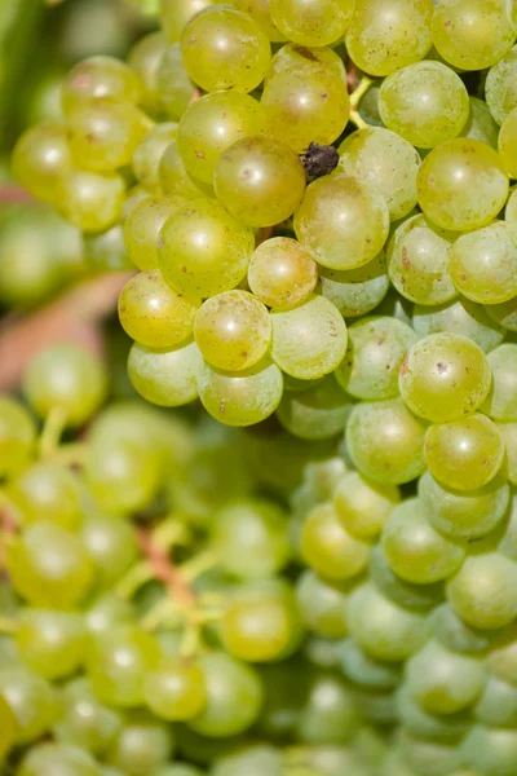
Q1. Does the yellow-green grape at (204,248) fit in 0.033 m of space side to side? Reply YES or NO.
A1. YES

Q2. How far from the translucent grape at (341,221) is the yellow-green grape at (204,248)? Measure in meters.
A2. Approximately 0.021 m

Q3. For this image, determine the depth of the yellow-green grape at (204,248). Measure in meters.
A3. Approximately 0.221 m

Q4. To grasp the translucent grape at (341,221), what opening width is needed? Measure in meters.
A4. Approximately 0.014 m

